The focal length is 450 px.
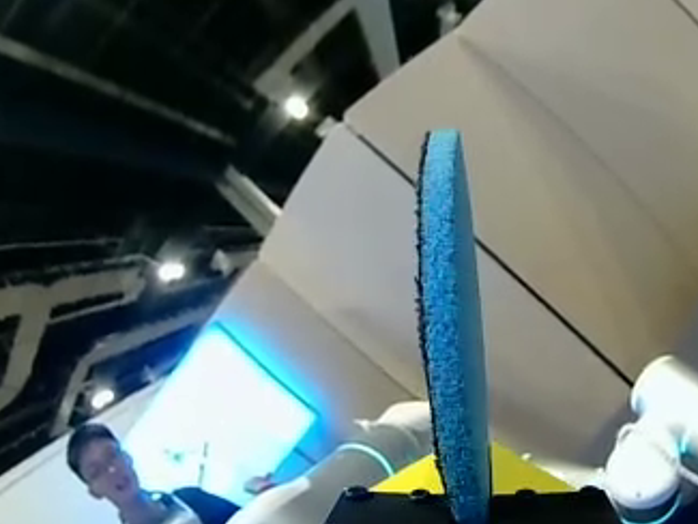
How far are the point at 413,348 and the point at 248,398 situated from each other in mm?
800

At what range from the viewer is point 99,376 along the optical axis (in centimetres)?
623.9

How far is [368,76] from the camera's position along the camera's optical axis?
18.818 ft

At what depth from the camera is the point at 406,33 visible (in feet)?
18.310

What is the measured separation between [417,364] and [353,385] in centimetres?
32.8

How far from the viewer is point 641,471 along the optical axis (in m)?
0.409

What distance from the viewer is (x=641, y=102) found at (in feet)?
5.075

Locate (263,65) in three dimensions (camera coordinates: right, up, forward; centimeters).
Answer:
(-122.5, 247.1, 539.2)

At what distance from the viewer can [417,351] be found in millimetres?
1926

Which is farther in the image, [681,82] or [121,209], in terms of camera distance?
[121,209]

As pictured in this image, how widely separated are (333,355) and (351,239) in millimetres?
569

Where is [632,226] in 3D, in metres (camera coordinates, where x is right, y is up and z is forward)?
(1.191, 0.164, 1.650)

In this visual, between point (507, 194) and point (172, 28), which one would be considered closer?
point (507, 194)

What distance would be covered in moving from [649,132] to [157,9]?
4.440m

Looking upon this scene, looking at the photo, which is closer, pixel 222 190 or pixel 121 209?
pixel 121 209

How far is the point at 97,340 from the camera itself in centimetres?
632.4

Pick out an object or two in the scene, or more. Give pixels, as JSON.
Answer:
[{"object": "insole", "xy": [452, 333]}]

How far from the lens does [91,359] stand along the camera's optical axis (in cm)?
628.0
